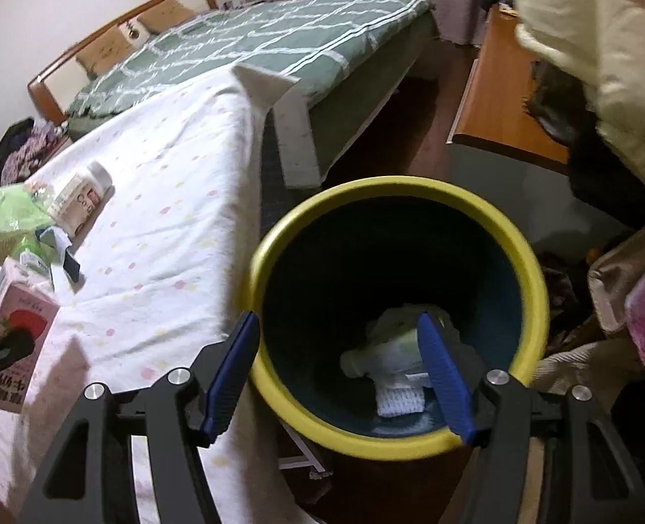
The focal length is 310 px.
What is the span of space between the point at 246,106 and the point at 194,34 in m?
2.21

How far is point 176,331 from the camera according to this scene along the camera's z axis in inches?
7.03

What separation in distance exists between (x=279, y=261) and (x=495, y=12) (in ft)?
5.57

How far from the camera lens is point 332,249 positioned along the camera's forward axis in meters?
0.31

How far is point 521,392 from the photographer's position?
6.4 centimetres

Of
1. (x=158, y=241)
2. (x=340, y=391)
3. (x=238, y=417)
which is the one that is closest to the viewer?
(x=238, y=417)

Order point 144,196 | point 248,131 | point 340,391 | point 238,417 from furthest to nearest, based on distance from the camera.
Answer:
point 340,391, point 248,131, point 144,196, point 238,417

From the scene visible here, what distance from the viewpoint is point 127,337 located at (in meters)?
0.18

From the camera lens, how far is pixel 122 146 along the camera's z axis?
1.126ft

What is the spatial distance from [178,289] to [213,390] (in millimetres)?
140

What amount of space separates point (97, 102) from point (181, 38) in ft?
2.80

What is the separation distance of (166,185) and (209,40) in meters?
1.78

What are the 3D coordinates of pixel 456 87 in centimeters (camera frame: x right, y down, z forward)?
(89.4, -115.8, 166.1)

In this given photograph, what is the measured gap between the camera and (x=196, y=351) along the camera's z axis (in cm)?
16.9

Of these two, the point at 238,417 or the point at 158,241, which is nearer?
the point at 238,417

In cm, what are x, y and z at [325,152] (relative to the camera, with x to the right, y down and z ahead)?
(0.9, -35.7, 95.5)

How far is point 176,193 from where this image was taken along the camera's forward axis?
0.25 m

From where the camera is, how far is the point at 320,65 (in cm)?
77.6

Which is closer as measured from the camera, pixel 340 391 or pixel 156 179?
pixel 156 179

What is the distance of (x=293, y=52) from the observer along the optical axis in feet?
2.81

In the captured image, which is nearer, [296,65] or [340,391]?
[340,391]

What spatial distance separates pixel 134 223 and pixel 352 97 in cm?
95.4

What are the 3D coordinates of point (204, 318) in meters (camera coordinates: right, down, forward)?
(-0.074, 0.036, 0.180)
